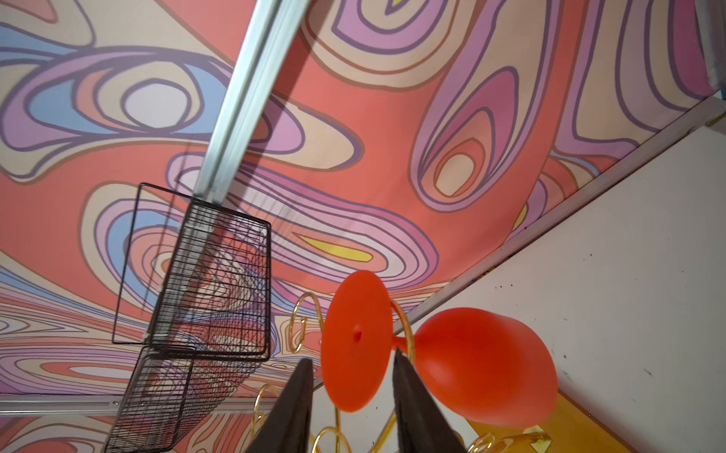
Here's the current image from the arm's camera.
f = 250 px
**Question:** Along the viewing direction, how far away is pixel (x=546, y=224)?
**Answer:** That's 40.4 cm.

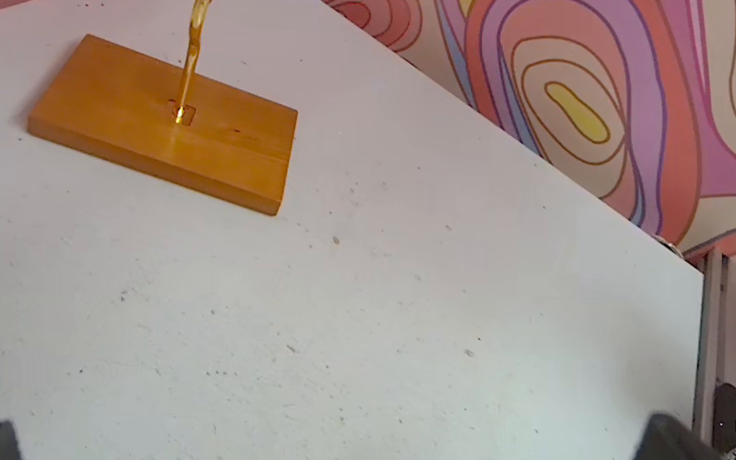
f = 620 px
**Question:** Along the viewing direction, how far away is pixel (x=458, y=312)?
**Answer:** That's 55.2 cm.

